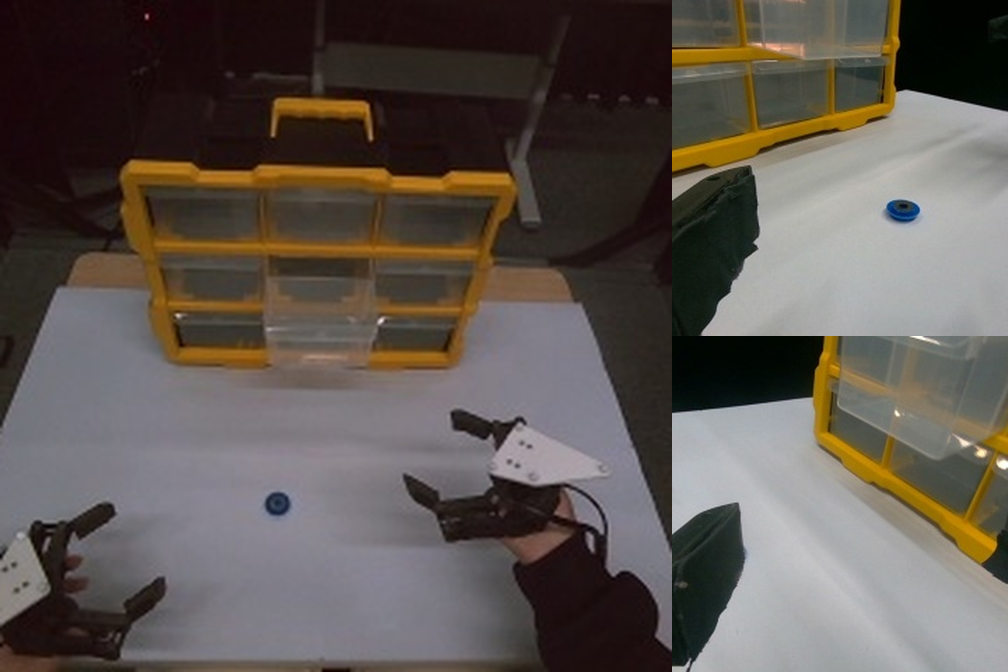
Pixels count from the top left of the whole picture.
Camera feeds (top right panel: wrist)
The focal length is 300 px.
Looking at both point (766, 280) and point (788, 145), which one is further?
point (788, 145)

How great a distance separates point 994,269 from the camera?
20.4 cm

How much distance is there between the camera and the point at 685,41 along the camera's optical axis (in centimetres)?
30.0

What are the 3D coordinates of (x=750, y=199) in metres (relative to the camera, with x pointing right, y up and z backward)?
(-0.026, -0.010, -0.095)

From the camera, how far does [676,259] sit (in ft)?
0.217

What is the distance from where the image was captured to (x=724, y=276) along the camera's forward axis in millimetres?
82

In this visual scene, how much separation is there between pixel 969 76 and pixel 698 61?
57.1cm

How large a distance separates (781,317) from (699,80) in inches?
9.35

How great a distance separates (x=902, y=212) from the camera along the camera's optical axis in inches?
10.05

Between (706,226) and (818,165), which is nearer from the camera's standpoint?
(706,226)

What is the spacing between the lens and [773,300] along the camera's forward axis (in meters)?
0.185

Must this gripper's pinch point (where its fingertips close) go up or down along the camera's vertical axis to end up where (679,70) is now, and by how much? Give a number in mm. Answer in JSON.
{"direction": "up", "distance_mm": 96}

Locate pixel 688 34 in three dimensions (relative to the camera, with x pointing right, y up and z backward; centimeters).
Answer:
(-14.0, 12.5, -30.0)

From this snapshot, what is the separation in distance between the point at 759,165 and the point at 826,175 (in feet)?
0.253

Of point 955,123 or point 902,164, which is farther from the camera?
point 955,123

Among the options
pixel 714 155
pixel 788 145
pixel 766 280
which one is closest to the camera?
pixel 766 280

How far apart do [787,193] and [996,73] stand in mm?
558

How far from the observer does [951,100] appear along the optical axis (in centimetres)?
66.5

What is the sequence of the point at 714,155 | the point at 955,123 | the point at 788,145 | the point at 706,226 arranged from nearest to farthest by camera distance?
the point at 706,226 < the point at 714,155 < the point at 788,145 < the point at 955,123

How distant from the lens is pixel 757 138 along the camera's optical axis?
1.208ft

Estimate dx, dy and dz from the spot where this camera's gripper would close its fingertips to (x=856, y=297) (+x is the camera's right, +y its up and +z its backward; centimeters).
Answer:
(-1.4, -7.3, -7.5)

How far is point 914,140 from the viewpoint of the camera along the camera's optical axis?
0.429 meters

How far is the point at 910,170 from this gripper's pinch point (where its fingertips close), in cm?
24.1

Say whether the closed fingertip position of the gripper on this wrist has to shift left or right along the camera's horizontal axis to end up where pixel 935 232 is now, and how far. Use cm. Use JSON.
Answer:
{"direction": "right", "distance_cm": 5.4}

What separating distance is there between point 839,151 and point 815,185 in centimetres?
9.0

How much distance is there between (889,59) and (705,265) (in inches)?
18.58

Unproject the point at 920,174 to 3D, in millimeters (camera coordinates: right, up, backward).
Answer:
(91, -7, -335)
